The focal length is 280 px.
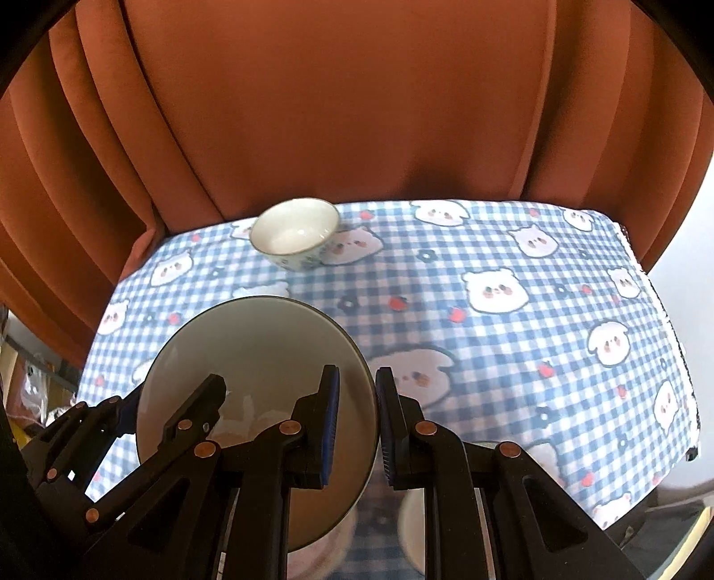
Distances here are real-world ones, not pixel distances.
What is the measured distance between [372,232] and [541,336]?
0.30 metres

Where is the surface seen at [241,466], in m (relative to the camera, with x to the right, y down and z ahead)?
(-0.033, 0.046, 0.065)

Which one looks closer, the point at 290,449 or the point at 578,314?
the point at 290,449

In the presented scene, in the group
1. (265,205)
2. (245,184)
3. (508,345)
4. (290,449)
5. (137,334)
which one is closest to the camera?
(290,449)

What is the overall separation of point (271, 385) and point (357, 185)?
1.304 feet

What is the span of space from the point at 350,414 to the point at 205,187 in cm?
47.5

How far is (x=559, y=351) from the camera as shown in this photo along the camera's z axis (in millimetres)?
287

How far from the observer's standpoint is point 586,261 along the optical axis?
1.228ft

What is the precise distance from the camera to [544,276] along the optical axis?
14.11 inches

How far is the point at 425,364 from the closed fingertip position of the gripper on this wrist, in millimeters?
188

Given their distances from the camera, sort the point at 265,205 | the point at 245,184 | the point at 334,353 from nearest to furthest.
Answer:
1. the point at 334,353
2. the point at 245,184
3. the point at 265,205

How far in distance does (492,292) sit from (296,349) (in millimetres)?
310

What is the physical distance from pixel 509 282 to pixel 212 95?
0.51 metres

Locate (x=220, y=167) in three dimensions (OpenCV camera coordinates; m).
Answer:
(-0.226, -0.233, 0.378)

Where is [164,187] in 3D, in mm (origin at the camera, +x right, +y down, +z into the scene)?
(-334, -209, 363)

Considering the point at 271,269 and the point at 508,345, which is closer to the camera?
the point at 508,345

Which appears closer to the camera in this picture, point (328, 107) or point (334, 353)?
point (334, 353)

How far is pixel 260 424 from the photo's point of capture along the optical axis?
0.455ft

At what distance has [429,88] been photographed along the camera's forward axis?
11.34 inches

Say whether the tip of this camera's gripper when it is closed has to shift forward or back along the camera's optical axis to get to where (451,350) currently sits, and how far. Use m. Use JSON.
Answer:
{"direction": "forward", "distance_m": 0.175}

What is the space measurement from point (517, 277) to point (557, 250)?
135 millimetres

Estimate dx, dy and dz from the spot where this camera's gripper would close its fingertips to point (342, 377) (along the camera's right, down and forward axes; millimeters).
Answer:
(-7, -6, -13)

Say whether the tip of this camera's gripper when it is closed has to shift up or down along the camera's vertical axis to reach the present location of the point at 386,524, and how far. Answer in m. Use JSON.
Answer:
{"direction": "down", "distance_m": 0.172}

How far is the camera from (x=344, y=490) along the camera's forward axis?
0.299 ft

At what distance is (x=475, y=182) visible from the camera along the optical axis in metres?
0.43

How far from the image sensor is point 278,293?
0.37m

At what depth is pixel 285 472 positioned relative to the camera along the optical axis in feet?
0.20
